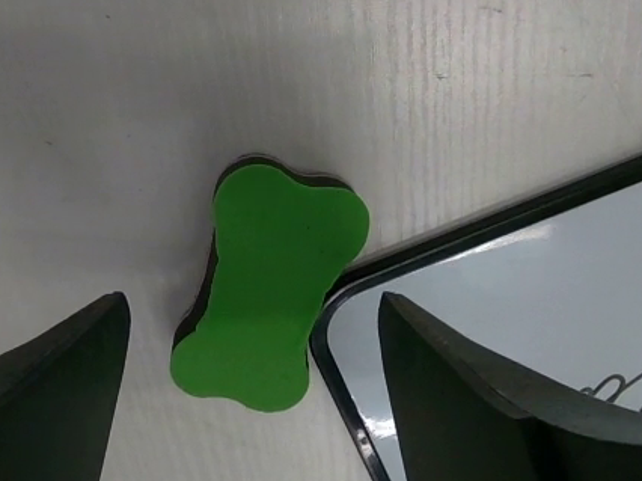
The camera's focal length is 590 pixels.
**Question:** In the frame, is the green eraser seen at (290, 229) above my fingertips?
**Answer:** Yes.

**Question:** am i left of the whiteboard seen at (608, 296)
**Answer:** Yes.

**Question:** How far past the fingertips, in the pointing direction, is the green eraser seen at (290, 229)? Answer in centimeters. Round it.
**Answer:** About 2 cm.

